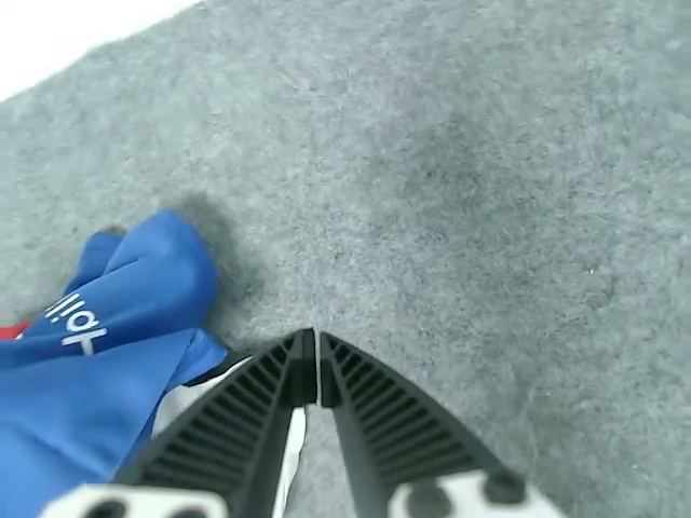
Q: Distance of the crumpled blue shirt located at column 119, row 323 from camera < 100 mm?
A: no
Q: Depth-wise, the spot at column 106, row 253 or the spot at column 398, row 424: which comes first?
A: The spot at column 398, row 424 is in front.
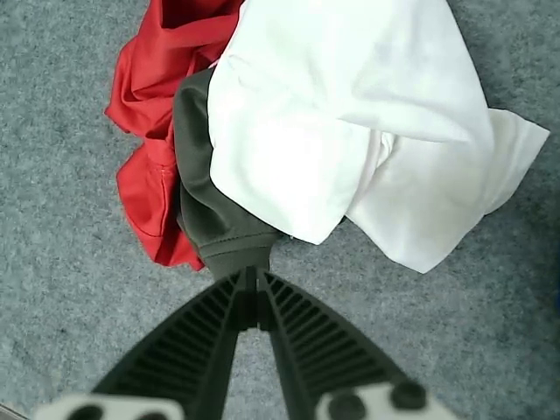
Q: Distance of the crumpled white shirt located at column 350, row 114 from camera < 390 mm?
A: yes
Q: Depth-wise, the dark olive shirt located at column 214, row 219 or the red shirt located at column 157, row 96: which comes first?
A: The dark olive shirt is in front.
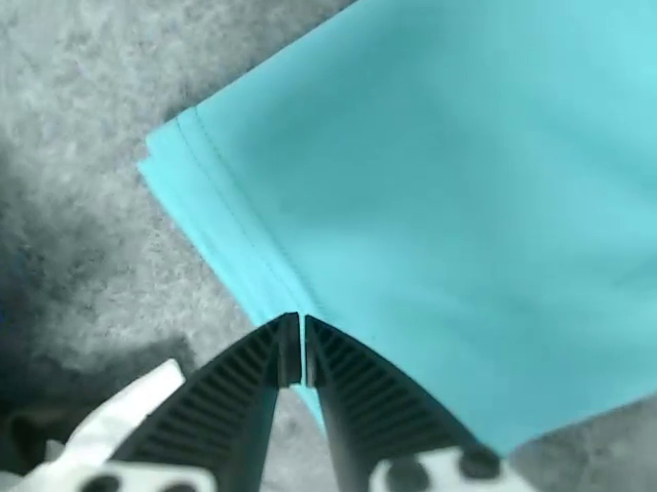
Q: Distance of the teal shirt located at column 461, row 205 from camera < 60 mm?
A: no
